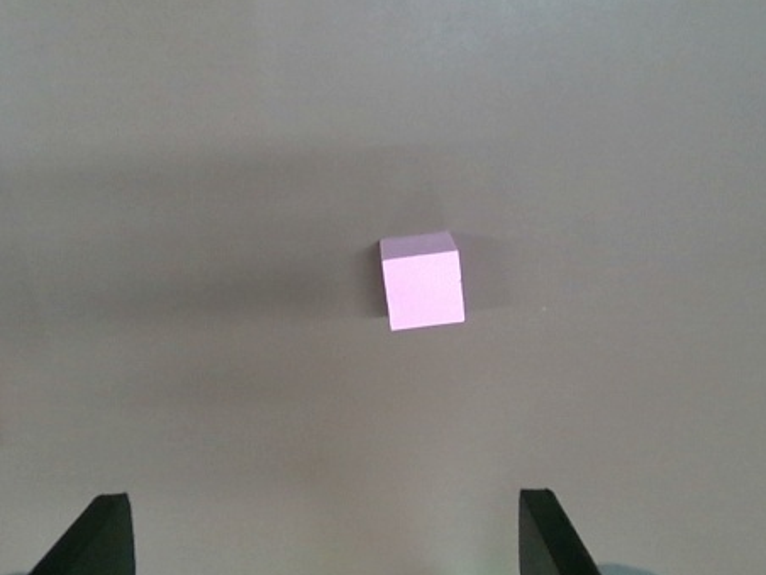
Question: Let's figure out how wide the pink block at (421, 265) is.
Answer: ~6.0 centimetres

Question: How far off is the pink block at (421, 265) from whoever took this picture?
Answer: ~51.2 centimetres

